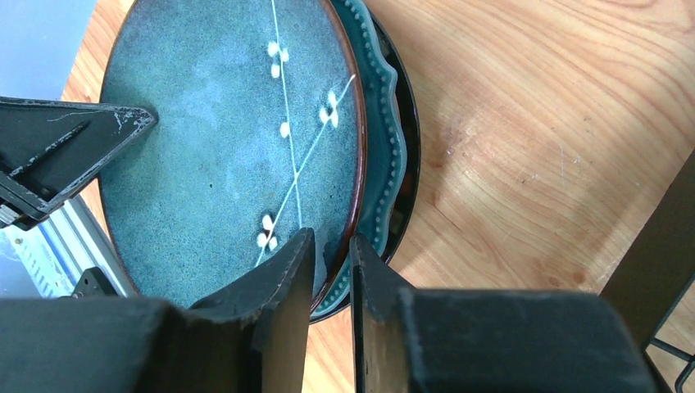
[request] Check whether the distance from the camera to the point at x=232, y=134 is below 10 cm.
[reply] no
[request] How do the point at x=592, y=73 and the point at x=429, y=232 compare, which is closer to the camera? Reply in plain English.
[reply] The nearer one is the point at x=592, y=73.
[request] Compare the point at x=253, y=70 with the point at x=137, y=259: which one is closer to the camera? Reply in plain English.
[reply] The point at x=253, y=70 is closer.
[request] So which is further, the point at x=428, y=34 or the point at x=39, y=237? Reply in plain English.
[reply] The point at x=39, y=237 is further.
[request] Estimate, in the real 3D scene, the distance from the point at x=429, y=232 to the point at x=137, y=259. Reply in plain English.
[reply] Somewhere around 18.2 cm.
[request] How far is the point at x=592, y=73 from the point at x=253, y=70? Reply in plain English.
[reply] Somewhere around 16.1 cm.
